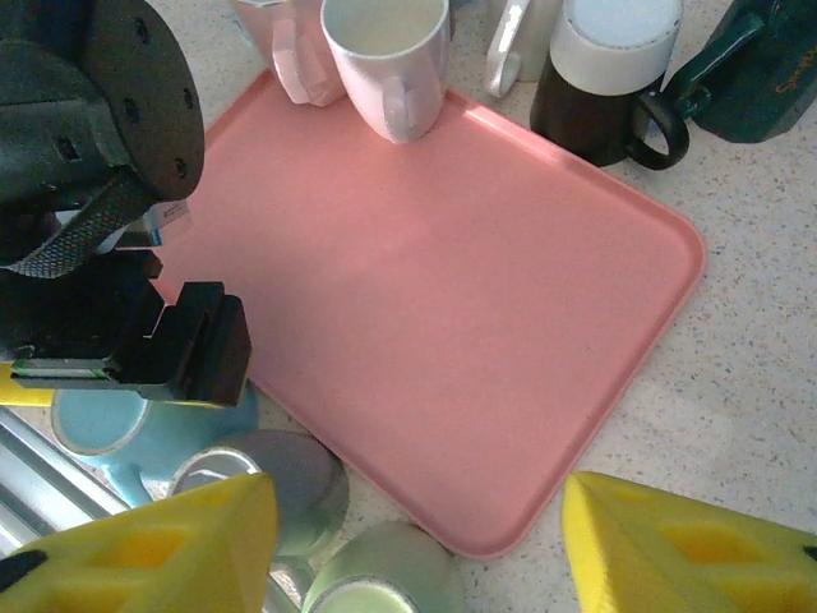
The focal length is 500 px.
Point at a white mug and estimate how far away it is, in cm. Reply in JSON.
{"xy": [398, 82], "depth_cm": 30.9}
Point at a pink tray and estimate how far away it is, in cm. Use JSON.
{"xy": [461, 293], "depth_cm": 35.4}
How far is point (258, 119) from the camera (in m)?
0.423
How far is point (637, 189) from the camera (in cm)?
35.0
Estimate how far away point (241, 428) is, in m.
0.323
